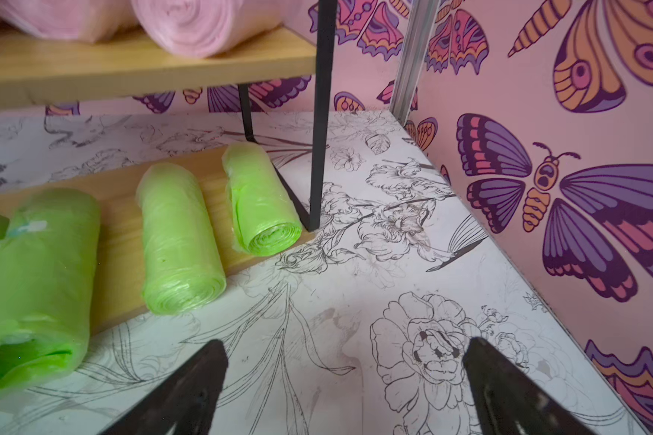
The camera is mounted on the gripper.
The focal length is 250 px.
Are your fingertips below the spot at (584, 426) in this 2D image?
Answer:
No.
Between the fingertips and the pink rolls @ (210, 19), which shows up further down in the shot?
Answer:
In the shot, the fingertips appear further down.
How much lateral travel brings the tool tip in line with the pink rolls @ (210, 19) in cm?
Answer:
From here, 6.9 cm left.
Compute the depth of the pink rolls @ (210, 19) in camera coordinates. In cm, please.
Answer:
I'd say 12.7 cm.
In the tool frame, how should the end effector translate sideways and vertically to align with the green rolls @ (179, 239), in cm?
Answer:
It's 13.6 cm left and 2.3 cm down in the gripper's frame.
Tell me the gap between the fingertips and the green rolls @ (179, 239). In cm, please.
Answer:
It measures 17.6 cm.
